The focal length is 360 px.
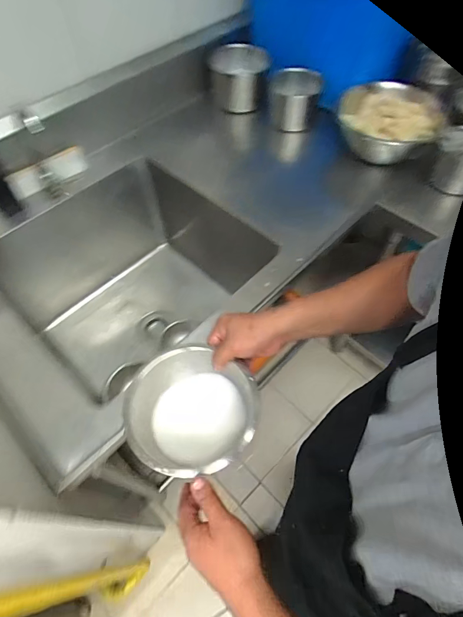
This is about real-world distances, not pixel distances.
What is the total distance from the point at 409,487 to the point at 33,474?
52.7cm

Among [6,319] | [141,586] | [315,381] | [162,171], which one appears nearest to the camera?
[6,319]

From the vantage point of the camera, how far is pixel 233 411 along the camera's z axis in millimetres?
521

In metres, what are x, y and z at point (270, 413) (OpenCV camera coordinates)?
(0.149, 0.405, 1.395)

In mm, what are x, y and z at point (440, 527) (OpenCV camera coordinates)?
(127, 133, 219)

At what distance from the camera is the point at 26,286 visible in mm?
1050

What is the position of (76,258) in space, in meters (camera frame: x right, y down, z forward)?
(-0.471, -0.153, 1.098)

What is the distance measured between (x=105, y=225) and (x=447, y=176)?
0.913m

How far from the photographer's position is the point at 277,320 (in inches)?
18.96

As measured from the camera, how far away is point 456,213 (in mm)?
891

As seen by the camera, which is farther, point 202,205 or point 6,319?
point 202,205

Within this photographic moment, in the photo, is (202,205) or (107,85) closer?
(107,85)

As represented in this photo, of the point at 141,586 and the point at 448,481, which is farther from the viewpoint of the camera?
the point at 141,586

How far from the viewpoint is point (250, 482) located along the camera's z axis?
129.1 cm

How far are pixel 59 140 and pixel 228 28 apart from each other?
22.93 inches

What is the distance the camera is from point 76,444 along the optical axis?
1.918 feet

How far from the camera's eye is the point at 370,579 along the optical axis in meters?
0.262

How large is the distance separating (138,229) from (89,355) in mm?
418

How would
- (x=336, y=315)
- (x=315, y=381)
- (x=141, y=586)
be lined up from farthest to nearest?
(x=315, y=381) → (x=141, y=586) → (x=336, y=315)

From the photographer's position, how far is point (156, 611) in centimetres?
108.7

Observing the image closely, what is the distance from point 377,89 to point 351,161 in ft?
0.756

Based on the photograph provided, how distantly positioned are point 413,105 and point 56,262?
106.3cm

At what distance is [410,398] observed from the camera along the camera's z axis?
0.973 feet
